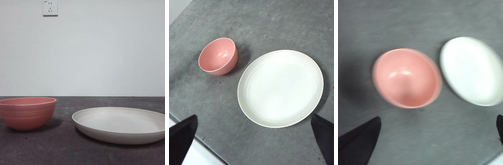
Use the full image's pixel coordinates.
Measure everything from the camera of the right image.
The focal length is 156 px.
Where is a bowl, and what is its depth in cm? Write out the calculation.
Location: (406, 78)
Edges: (399, 48), (414, 108)
Apparent size = √((414 - 399)² + (108 - 48)²) = 62 px
Real size ≈ 12.0 cm
Depth = focal length × real size / apparent size = 156 × 12.0 / 62 = 30.2 cm
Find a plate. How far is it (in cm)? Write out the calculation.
Location: (474, 70)
Edges: (450, 39), (498, 103)
Apparent size = √((498 - 450)² + (103 - 39)²) = 80 px
Real size ≈ 21.0 cm
Depth = focal length × real size / apparent size = 156 × 21.0 / 80 = 41.0 cm
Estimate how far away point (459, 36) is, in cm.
47.5
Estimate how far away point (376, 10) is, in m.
0.39
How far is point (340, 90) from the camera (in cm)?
28.7
